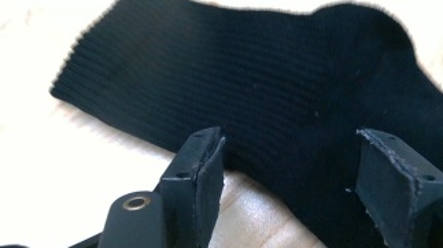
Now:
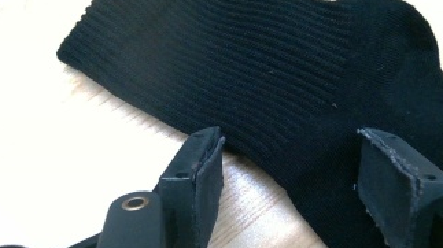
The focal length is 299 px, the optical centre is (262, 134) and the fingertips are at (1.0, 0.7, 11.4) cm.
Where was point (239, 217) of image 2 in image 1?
[237, 224]
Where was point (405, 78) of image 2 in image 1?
[382, 81]
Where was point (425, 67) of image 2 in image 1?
[402, 67]
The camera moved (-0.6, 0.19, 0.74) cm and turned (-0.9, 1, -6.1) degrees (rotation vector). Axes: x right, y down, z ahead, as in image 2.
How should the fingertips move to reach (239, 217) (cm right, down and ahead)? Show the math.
Match in image 1: (237, 224)
Lens distortion: small
Without the rotation = (237, 224) rotated by (0.9, -1, 6.1) degrees = (223, 216)
Shift in x = 223 − 239 = -16 px
Pixels from centre = 223 − 262 = -39 px
Depth = (focal length × move right − pixels from centre × move ahead) / shift = (299 × (-0.6) − (-39) × 0.74) / (-16) = (-179.4 − (-28.86)) / (-16) = -150.54 / (-16) = 9.4 cm
Right of the camera = (x − centre x) × depth / focal length = (239 − 262) × 9.4 / 299 = -0.7 cm
Down from the camera = (y − centre y) × depth / focal length = (217 − 134) × 9.4 / 299 = 2.6 cm
From the fingertips = (right, down, depth) − fingertips = (-0.7, 2.6, 9.4) − (1.0, 0.7, 11.4) = (-1.7, 1.9, -2.0) cm
Between the fingers? maybe
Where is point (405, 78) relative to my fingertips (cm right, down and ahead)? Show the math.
Match in image 1: (382, 81)
Lens distortion: small
Without the rotation = (382, 81) rotated by (0.9, -1, 6.1) degrees = (381, 89)
Shift in x = 381 − 405 = -24 px
Pixels from centre = 381 − 262 = 119 px
Depth = (focal length × move right − pixels from centre × move ahead) / shift = (299 × (-0.6) − 119 × 0.74) / (-24) = (-179.4 − 88.06) / (-24) = -267.46 / (-24) = 11.1 cm
Right of the camera = (x − centre x) × depth / focal length = (405 − 262) × 11.1 / 299 = 5.3 cm
Down from the camera = (y − centre y) × depth / focal length = (78 − 134) × 11.1 / 299 = -2.1 cm
From the fingertips = (right, down, depth) − fingertips = (5.3, -2.1, 11.1) − (1.0, 0.7, 11.4) = (4.3, -2.8, -0.3) cm
Between the fingers? no
